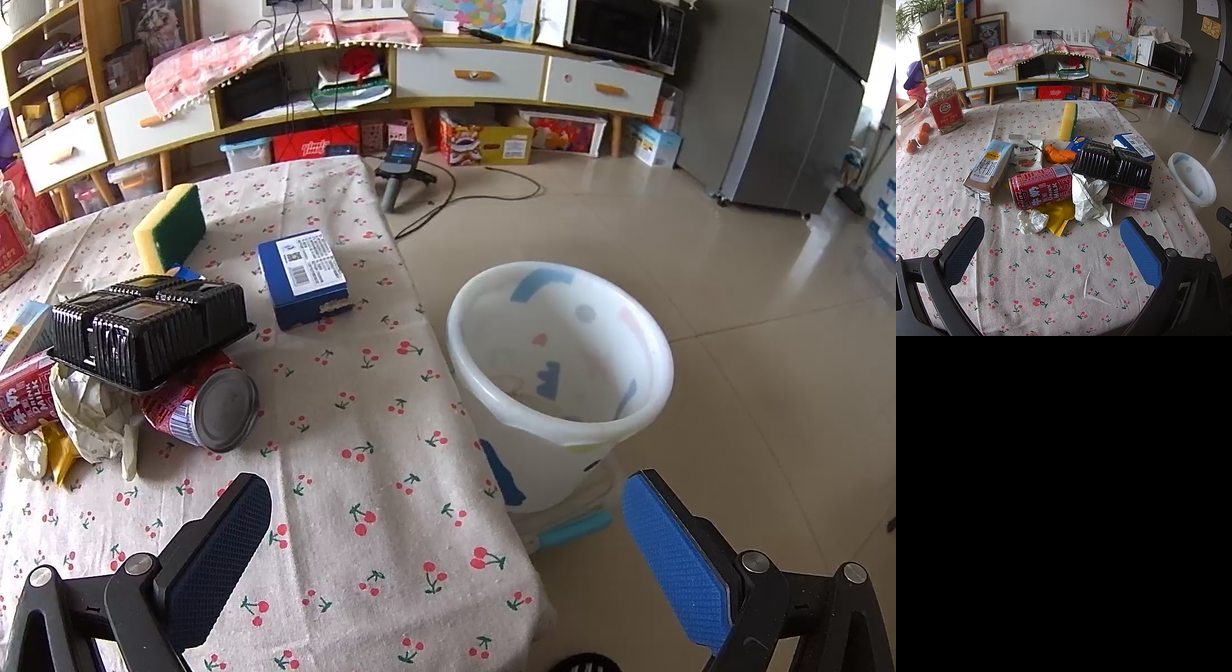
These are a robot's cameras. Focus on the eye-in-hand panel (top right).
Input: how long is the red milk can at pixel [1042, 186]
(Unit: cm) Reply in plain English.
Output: Maybe 8 cm.
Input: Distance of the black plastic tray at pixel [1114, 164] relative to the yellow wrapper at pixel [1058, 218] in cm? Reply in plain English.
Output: They're about 11 cm apart.
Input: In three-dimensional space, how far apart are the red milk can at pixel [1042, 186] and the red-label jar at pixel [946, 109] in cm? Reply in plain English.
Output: About 35 cm, straight-line.
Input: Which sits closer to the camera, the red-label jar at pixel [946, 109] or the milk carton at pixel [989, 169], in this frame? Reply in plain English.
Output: Pretty sure it's the milk carton.
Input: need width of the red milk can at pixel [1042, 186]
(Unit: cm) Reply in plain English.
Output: Roughly 5 cm.
